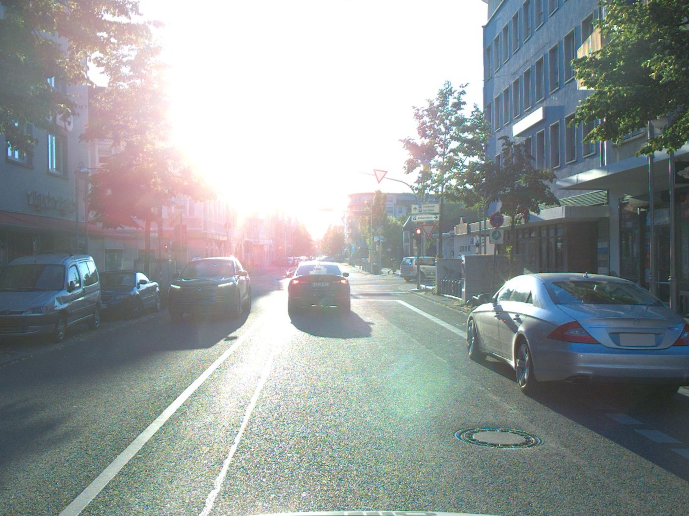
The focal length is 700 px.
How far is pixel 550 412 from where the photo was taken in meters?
7.26

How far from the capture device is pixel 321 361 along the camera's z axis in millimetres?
10453

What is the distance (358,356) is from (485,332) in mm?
2043

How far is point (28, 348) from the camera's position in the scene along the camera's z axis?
1321 cm

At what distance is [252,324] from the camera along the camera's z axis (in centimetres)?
1699

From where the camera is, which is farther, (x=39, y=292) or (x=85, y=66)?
(x=39, y=292)

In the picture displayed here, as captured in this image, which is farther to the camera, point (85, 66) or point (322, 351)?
point (322, 351)

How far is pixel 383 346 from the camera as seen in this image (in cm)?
1234

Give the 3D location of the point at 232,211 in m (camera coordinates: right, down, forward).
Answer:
(-12.53, -4.99, 77.72)

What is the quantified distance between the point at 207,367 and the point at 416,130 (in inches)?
913

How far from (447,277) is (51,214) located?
15.8 metres

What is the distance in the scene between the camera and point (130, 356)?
11.6m

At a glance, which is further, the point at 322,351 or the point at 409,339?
the point at 409,339

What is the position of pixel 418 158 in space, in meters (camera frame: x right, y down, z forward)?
(3.40, -4.33, 31.69)

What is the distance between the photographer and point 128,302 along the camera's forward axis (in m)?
19.6

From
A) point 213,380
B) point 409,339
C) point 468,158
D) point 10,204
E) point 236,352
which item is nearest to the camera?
point 213,380

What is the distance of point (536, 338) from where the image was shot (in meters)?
8.02

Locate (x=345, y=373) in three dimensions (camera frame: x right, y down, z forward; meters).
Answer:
(0.01, 1.48, 9.38)

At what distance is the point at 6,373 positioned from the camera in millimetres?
10090

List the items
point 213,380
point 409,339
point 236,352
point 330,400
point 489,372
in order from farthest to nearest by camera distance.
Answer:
point 409,339, point 236,352, point 489,372, point 213,380, point 330,400

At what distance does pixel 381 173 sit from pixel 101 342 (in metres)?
24.5

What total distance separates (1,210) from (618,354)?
1982 cm

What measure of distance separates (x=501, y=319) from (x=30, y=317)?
29.9ft
